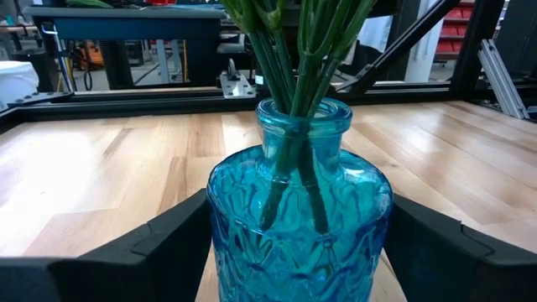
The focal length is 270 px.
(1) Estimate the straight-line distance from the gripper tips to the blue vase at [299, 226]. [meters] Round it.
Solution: about 0.03 m
